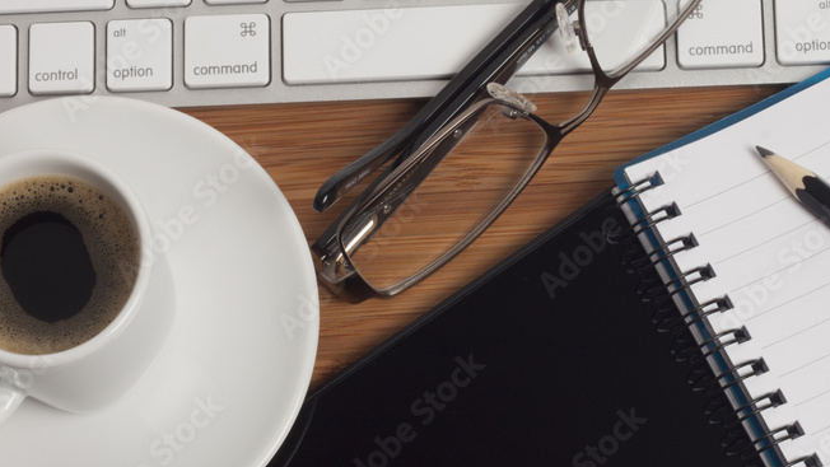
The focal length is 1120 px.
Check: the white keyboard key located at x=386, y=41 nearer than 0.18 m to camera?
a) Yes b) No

b

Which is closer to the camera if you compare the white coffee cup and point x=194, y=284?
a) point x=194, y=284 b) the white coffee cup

b

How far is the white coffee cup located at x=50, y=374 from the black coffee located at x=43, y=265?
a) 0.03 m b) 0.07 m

a

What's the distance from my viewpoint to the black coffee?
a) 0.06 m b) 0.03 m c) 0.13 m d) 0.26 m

d

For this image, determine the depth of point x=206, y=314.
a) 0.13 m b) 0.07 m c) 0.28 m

c

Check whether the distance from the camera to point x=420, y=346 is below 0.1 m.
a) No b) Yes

a

